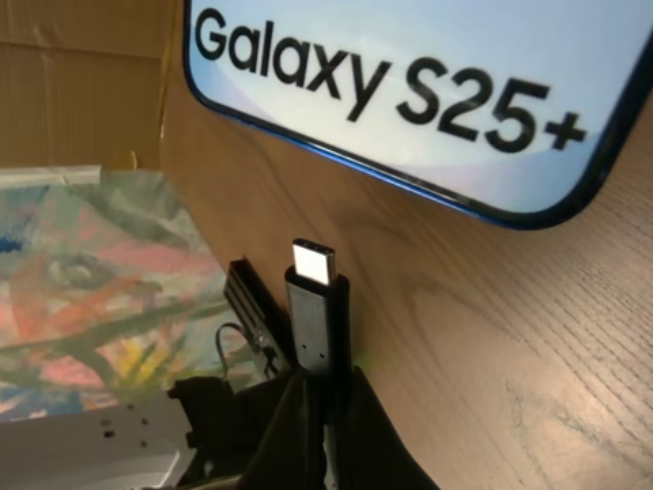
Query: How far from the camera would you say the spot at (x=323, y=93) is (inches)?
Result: 2.7 inches.
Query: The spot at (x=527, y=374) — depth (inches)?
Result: The camera is 11.5 inches from the spot at (x=527, y=374).
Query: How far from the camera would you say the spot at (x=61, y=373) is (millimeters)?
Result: I'd estimate 1056 millimeters.
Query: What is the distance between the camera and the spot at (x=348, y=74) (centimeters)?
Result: Roughly 6.5 centimeters.
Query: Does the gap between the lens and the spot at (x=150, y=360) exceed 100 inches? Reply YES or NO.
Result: NO
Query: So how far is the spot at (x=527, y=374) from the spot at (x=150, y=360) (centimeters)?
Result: 112.4 centimeters or so.
